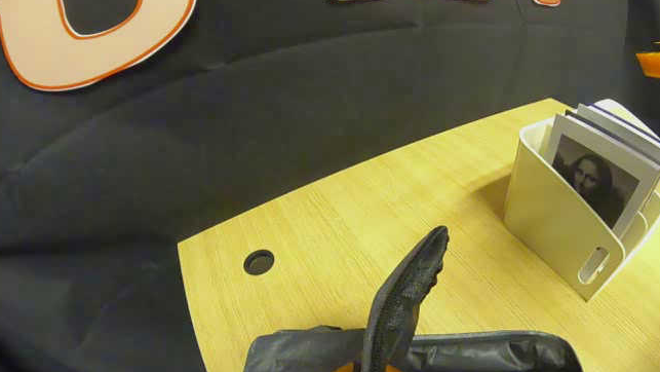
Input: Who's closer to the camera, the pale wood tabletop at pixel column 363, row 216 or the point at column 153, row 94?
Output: The point at column 153, row 94, it seems.
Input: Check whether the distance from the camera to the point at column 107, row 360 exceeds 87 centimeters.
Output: no
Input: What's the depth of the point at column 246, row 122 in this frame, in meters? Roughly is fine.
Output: I'd estimate 0.55 meters.
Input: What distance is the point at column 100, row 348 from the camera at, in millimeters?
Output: It's 530 millimeters away.
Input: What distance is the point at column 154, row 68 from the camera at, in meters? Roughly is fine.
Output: It's about 0.41 meters away.
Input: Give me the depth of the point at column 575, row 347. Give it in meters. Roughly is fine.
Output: Estimated at 0.33 meters.
